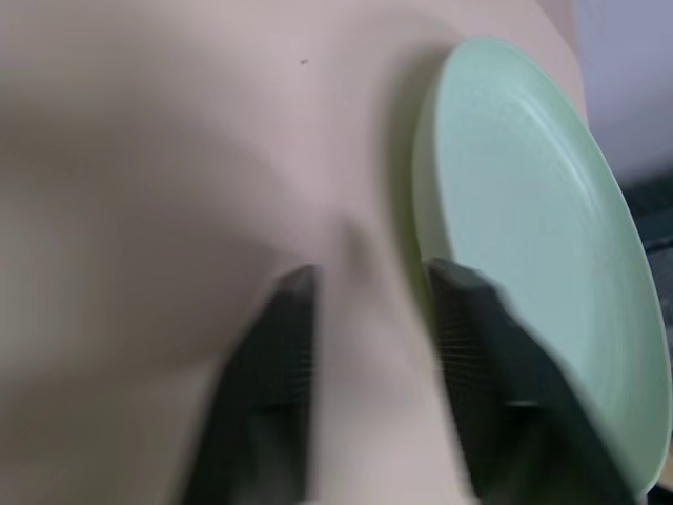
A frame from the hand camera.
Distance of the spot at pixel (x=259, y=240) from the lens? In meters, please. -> About 0.118 meters
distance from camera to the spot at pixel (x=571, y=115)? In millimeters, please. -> About 242 millimeters
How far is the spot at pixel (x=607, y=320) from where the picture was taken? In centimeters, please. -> About 22.9 centimeters
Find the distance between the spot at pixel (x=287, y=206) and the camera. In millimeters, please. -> About 128 millimeters
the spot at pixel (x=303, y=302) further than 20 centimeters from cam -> No
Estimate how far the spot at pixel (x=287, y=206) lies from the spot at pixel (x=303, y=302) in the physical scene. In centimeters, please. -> About 5.6 centimeters
